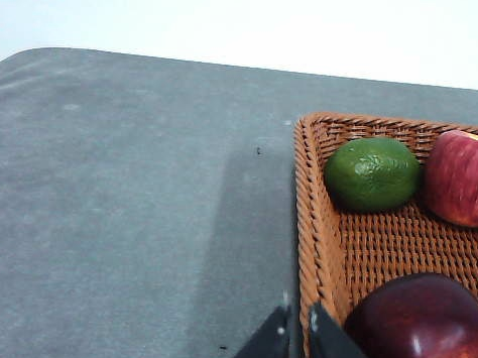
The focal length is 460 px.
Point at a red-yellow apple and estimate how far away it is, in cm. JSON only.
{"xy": [471, 176], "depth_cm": 32.9}
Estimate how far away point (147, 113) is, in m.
0.519
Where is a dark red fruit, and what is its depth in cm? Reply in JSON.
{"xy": [423, 336], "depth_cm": 19.2}
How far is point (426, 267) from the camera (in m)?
0.318
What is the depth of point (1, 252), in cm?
30.2
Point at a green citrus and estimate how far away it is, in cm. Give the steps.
Pixel: (373, 172)
Edges: (369, 137), (375, 212)
Size in pixels = √((375 - 369)² + (212 - 137)²) = 75 px
Physical size ≈ 5.8 cm
Distance = focal length · physical size / size in pixels = 460 · 5.8 / 75 = 35.6 cm
